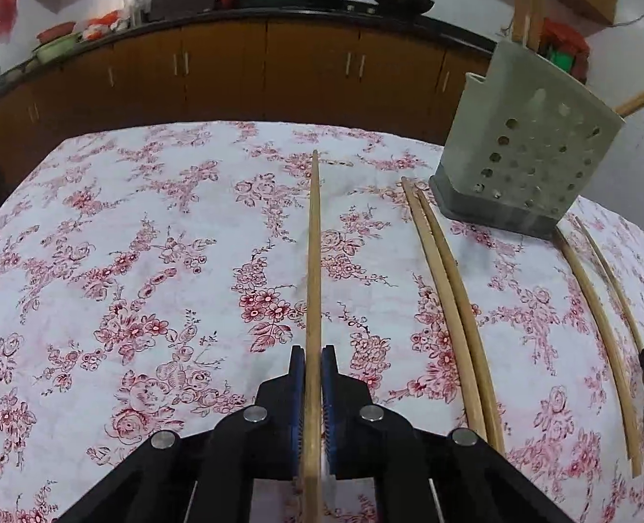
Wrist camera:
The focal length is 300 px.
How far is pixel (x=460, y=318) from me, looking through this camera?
15.6 centimetres
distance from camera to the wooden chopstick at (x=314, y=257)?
16.6 centimetres
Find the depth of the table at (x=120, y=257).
15.5 centimetres
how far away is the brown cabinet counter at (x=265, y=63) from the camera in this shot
106.8 centimetres
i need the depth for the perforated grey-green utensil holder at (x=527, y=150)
16.6 centimetres
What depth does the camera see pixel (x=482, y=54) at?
96.4 centimetres
